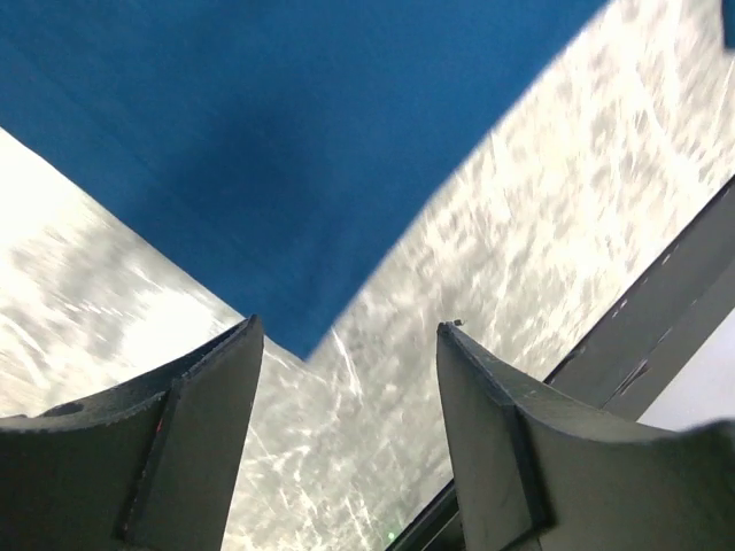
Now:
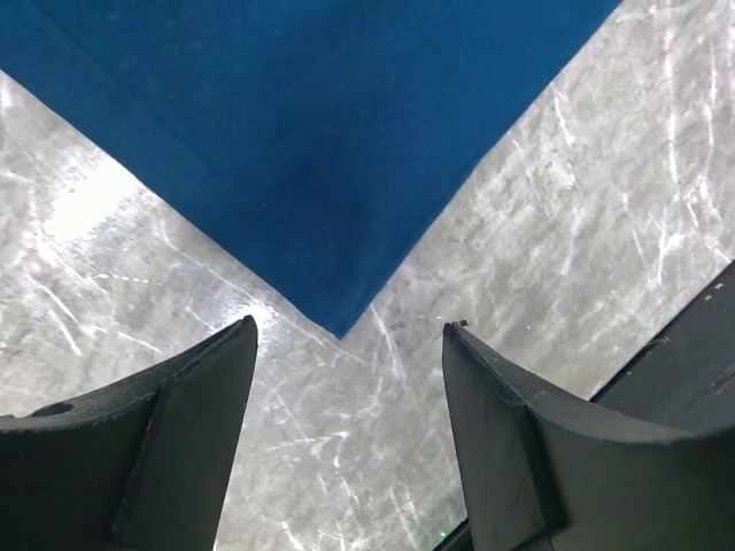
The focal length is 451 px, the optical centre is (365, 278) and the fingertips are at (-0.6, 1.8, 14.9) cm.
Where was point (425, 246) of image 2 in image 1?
[381, 274]
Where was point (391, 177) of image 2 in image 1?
[353, 211]
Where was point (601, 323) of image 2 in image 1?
[530, 338]
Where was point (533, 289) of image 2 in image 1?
[474, 311]
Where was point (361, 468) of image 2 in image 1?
[320, 480]
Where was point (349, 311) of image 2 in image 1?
[312, 335]
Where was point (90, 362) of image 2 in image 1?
[55, 393]
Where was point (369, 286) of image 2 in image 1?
[331, 311]
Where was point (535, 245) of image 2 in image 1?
[476, 271]
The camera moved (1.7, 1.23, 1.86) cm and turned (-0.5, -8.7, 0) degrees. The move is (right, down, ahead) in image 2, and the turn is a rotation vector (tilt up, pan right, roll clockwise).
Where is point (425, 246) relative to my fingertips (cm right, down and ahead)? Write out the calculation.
In image 1: (381, 274)
Lens distortion: small
Corrected for the turn = (381, 274) rotated by (0.5, 8.7, 0) degrees = (450, 270)
Parallax in x = 450 - 425 = 25 px
Pixels from centre = 450 - 365 = 85 px
Depth = (focal length · move right - pixels from centre · move ahead) / parallax = (451 · 1.7 - 85 · 1.86) / 25 = (766.7 - 158.1) / 25 = 608.6 / 25 = 24.3 cm
Right of the camera = (x - centre x) · depth / focal length = (425 - 365) · 24.3 / 451 = 3.2 cm
Down from the camera = (y - centre y) · depth / focal length = (246 - 278) · 24.3 / 451 = -1.7 cm
Offset = (right, down, depth) - fingertips = (3.2, -1.7, 24.3) - (-0.6, 1.8, 14.9) = (3.8, -3.5, 9.4) cm
Between the fingers? no
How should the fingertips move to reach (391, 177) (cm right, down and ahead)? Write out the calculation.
In image 1: (353, 211)
Lens distortion: small
Corrected for the turn = (353, 211) rotated by (0.5, 8.7, 0) degrees = (422, 206)
Parallax in x = 422 - 391 = 31 px
Pixels from centre = 422 - 365 = 57 px
Depth = (focal length · move right - pixels from centre · move ahead) / parallax = (451 · 1.7 - 57 · 1.86) / 31 = (766.7 - 106.02) / 31 = 660.68 / 31 = 21.3 cm
Right of the camera = (x - centre x) · depth / focal length = (391 - 365) · 21.3 / 451 = 1.2 cm
Down from the camera = (y - centre y) · depth / focal length = (177 - 278) · 21.3 / 451 = -4.8 cm
Offset = (right, down, depth) - fingertips = (1.2, -4.8, 21.3) - (-0.6, 1.8, 14.9) = (1.8, -6.6, 6.4) cm
Between the fingers? no
